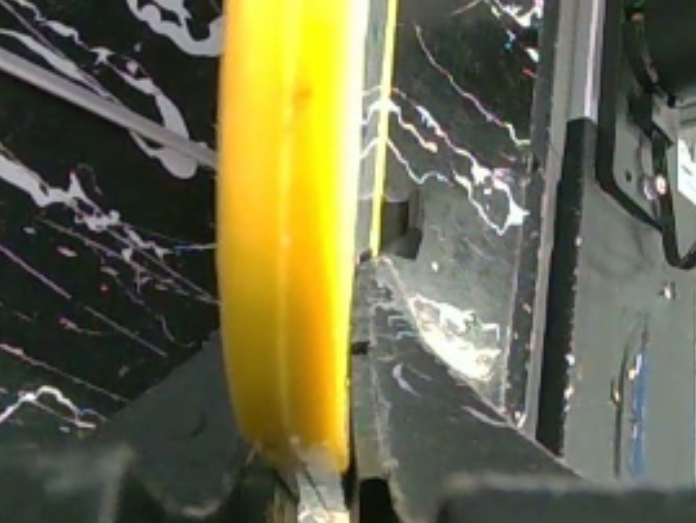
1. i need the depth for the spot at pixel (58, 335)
10.4 in.
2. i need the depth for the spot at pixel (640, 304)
19.7 in.
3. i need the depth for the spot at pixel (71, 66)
10.8 in.
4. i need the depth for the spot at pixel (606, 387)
18.4 in.
